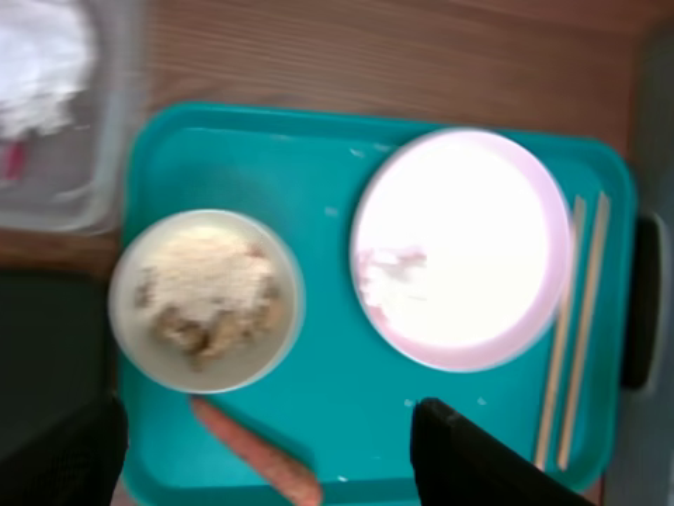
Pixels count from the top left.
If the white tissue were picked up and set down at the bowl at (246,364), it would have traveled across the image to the right.
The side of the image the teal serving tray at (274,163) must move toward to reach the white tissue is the left.
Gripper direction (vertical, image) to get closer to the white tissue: up.
